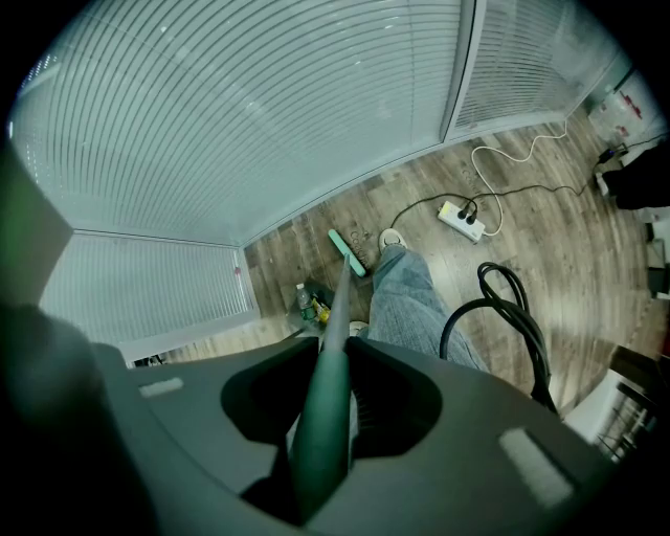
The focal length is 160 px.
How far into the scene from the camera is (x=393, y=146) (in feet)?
1.918

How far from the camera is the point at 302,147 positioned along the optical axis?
0.467m

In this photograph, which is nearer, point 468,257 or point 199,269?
point 468,257

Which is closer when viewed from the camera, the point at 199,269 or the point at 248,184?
the point at 248,184

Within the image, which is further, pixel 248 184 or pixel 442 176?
pixel 442 176

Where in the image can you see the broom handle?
(335,335)

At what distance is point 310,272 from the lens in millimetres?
822

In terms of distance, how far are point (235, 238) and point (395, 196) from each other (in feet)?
3.097

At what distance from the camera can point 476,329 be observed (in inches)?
21.44

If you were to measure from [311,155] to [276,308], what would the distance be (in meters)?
0.809

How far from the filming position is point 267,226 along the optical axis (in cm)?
87.9

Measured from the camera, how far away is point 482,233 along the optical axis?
1.814 ft

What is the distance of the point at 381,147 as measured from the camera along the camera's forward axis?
0.578 meters

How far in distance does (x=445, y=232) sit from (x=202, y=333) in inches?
46.89

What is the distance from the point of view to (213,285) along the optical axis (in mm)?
740

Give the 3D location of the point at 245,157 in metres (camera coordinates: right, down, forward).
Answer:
(-0.290, -0.344, 0.417)

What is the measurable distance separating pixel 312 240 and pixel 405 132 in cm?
66.3

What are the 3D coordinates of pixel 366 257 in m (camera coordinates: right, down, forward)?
(0.148, -0.031, 0.728)
